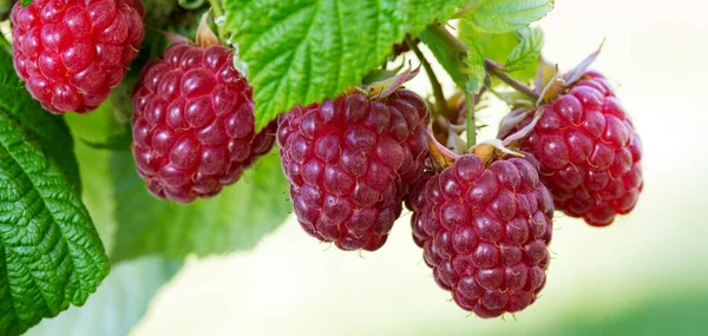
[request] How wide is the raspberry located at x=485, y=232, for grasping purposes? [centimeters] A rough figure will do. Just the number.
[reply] 2
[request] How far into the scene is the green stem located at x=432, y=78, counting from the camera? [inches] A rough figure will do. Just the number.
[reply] 8
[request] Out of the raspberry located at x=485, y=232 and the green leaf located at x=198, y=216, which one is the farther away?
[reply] green leaf
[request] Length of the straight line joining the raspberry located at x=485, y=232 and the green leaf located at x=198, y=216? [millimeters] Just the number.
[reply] 76
